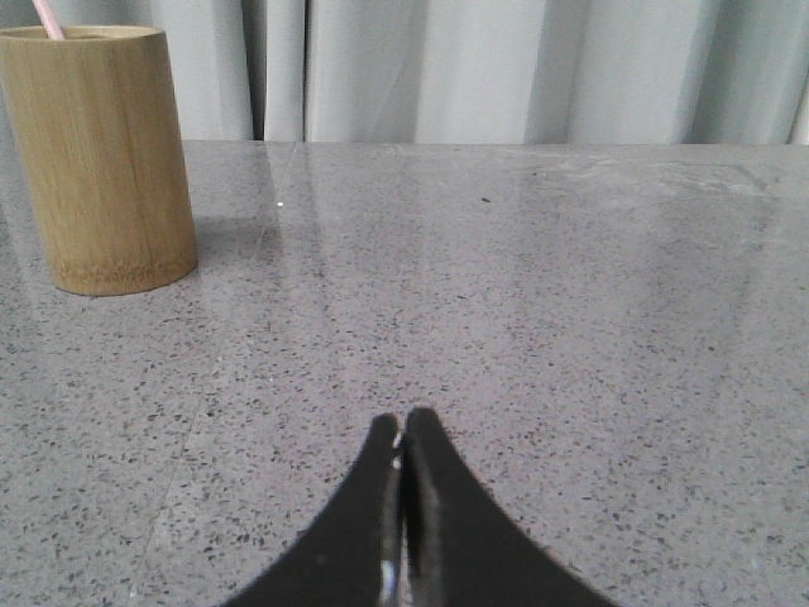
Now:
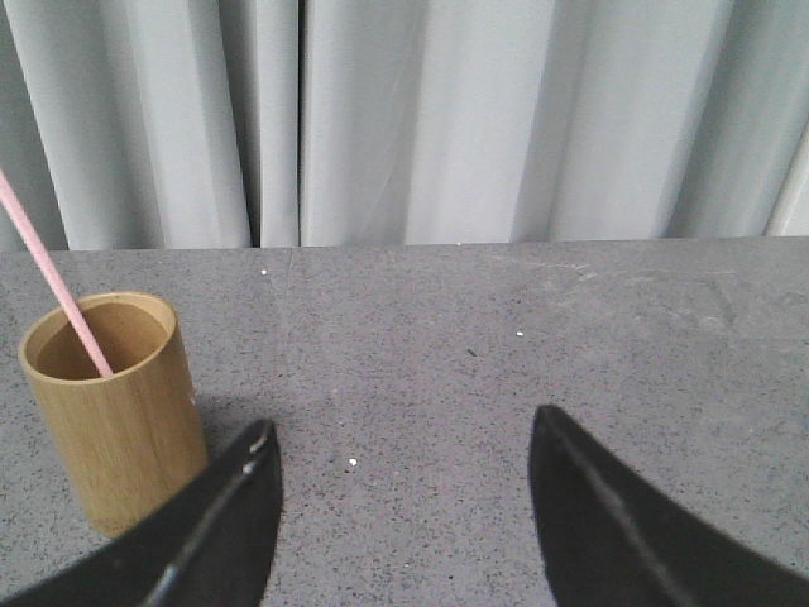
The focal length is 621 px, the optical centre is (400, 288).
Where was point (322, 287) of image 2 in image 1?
[327, 162]
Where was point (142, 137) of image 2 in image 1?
[147, 19]
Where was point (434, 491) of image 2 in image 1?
[446, 276]
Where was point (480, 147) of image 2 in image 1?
[492, 34]
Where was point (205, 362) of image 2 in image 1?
[199, 199]
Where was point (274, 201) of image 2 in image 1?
[279, 87]
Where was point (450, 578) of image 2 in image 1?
[465, 329]
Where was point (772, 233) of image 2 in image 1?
[797, 142]
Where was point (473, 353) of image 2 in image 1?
[487, 200]
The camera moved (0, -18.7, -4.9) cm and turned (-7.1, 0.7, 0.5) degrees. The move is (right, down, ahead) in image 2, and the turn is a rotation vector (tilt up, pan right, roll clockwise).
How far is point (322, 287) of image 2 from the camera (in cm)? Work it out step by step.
Match in image 1: (327, 162)
Lens distortion: small
Corrected for the turn = (327, 162) rotated by (7.1, -0.7, -0.5) degrees = (315, 80)
Shift in y = 80 − 287 = -207 px
Pixels from centre = 80 − 288 = -208 px
Depth = (focal length × move down − pixels from centre × move ahead) ÷ shift = (621 × (-18.7) − (-208) × (-4.9)) ÷ (-207) = (-11612.7 − 1019.2) ÷ (-207) = -12631.9 ÷ (-207) = 61.0 cm
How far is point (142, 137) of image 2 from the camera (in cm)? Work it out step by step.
Match in image 1: (147, 19)
Lens distortion: small
Corrected for the turn = (147, 19) rotated by (7.1, -0.7, -0.5) degrees = (118, -77)
Shift in y = -77 − 137 = -214 px
Pixels from centre = -77 − 288 = -365 px
Depth = (focal length × move down − pixels from centre × move ahead) ÷ shift = (621 × (-18.7) − (-365) × (-4.9)) ÷ (-214) = (-11612.7 − 1788.5) ÷ (-214) = -13401.2 ÷ (-214) = 62.6 cm
